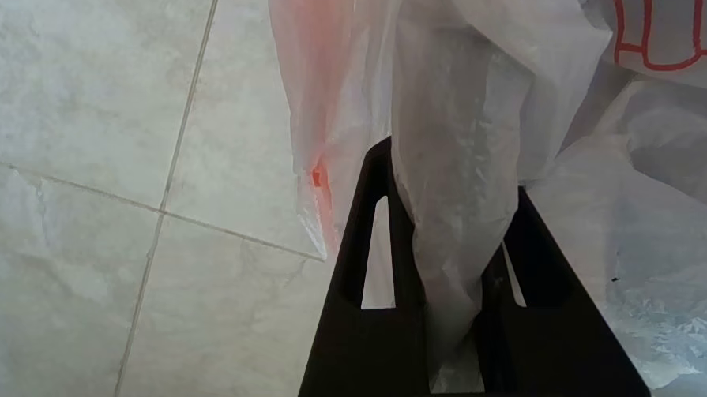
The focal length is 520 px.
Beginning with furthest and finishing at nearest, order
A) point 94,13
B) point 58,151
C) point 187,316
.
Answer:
point 187,316, point 58,151, point 94,13

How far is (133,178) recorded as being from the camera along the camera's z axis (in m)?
0.387

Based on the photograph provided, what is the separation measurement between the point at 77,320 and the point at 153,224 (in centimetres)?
12.4

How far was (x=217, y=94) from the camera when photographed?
0.354 meters

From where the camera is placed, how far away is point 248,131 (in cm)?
36.7

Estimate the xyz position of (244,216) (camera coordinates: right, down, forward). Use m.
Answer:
(-0.083, 0.013, 0.402)

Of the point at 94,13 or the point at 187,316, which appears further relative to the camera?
the point at 187,316

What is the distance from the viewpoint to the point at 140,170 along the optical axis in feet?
1.256

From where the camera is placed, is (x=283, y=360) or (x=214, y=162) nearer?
(x=214, y=162)

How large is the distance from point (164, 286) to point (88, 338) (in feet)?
0.303

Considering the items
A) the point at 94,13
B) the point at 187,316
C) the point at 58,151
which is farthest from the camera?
the point at 187,316

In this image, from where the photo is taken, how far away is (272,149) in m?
0.374

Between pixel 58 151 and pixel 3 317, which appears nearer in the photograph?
pixel 58 151

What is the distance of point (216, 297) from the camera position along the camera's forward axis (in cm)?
43.9

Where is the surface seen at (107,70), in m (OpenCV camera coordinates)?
(-0.162, -0.085, 0.348)

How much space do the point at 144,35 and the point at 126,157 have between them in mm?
91

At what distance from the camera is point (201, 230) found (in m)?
0.407

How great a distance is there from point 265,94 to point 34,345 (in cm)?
31.2

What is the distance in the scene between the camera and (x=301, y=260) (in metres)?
0.419

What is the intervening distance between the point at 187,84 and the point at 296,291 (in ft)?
0.613

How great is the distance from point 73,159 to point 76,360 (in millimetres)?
200

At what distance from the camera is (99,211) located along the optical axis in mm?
400

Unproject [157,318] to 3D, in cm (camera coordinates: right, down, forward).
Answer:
(-16.5, 10.1, 45.0)
